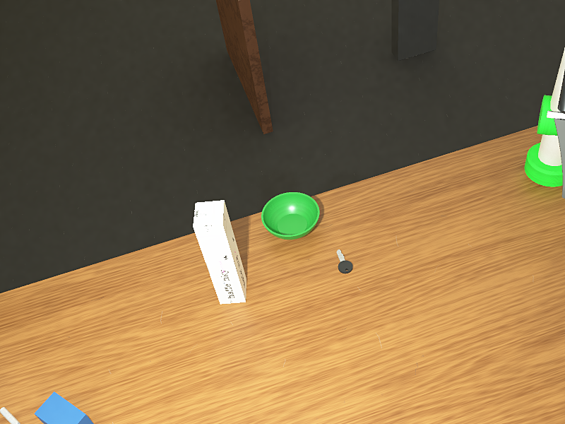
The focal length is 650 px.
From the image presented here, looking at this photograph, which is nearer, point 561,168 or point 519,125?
point 561,168

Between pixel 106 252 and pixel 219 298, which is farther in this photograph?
pixel 106 252

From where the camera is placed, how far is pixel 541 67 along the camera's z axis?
257.1cm

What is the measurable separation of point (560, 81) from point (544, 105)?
68 mm

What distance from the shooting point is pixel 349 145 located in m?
2.42

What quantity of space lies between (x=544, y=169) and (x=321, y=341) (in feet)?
1.49

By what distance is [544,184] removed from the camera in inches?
41.60

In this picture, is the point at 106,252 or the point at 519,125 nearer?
the point at 106,252

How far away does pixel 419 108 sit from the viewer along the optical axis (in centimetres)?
250.1

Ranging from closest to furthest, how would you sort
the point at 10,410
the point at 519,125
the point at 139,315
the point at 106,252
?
the point at 10,410, the point at 139,315, the point at 106,252, the point at 519,125

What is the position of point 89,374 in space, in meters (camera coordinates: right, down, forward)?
(-0.277, 0.232, 0.938)

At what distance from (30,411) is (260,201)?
143.9cm

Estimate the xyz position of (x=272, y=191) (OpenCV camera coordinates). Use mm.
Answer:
(-34, -74, 2311)

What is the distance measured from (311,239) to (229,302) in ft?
0.55

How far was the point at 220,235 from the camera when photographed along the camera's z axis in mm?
866

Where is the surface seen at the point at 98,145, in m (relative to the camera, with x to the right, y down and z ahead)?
(-0.728, -0.264, 2.591)

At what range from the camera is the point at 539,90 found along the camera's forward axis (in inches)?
97.88

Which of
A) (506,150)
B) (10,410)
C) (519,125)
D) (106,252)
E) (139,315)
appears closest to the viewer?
(10,410)

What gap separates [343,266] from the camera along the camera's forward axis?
39.45 inches

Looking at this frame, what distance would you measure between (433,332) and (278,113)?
1774 mm

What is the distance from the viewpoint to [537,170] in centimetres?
104.5

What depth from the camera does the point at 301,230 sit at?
1059 millimetres

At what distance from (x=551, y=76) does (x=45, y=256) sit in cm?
198.8
